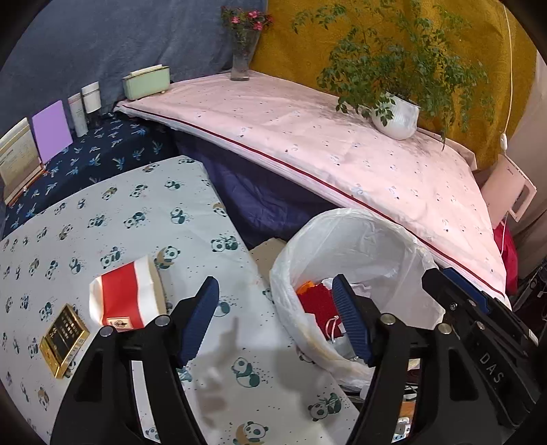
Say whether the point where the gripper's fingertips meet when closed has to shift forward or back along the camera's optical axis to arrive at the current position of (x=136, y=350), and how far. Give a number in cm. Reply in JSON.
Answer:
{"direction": "back", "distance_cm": 7.1}

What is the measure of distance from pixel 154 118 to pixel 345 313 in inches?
26.50

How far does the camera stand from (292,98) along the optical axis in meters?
0.679

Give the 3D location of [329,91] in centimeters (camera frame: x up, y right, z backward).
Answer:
(61.3, 25.9, -82.5)

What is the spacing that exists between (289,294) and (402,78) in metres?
0.719

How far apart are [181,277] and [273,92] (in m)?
0.754

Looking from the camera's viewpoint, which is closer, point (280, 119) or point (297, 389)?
point (297, 389)

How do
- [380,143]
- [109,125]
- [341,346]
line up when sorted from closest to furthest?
[341,346]
[380,143]
[109,125]

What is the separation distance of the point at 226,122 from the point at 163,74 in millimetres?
521

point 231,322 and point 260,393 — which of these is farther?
point 231,322

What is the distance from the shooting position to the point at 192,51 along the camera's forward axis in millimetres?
729

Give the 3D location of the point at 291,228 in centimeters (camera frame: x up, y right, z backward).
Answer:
(-2.0, 5.8, -70.6)

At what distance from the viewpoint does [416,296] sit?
0.887 ft

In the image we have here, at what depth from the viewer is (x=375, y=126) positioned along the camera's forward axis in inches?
23.25

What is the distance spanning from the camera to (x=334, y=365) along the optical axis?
0.167 m

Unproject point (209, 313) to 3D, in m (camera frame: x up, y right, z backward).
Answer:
(-0.048, -0.034, -0.099)

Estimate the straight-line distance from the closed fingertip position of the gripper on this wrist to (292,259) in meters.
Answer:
0.116

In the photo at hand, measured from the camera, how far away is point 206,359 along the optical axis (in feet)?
0.553

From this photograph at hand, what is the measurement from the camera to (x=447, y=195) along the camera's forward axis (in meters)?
0.385

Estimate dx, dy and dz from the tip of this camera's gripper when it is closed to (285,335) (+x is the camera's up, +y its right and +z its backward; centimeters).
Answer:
(-8.3, 1.2, -6.6)

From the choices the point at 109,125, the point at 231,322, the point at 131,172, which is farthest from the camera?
the point at 109,125

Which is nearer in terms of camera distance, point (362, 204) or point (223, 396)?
point (223, 396)

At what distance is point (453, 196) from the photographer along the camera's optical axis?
0.392 meters

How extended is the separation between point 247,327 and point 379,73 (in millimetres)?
718

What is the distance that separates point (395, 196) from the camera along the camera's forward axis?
0.333 metres

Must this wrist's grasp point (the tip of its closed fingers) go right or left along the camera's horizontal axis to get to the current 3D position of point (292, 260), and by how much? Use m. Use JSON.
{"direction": "right", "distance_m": 0.021}

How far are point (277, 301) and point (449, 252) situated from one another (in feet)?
0.986
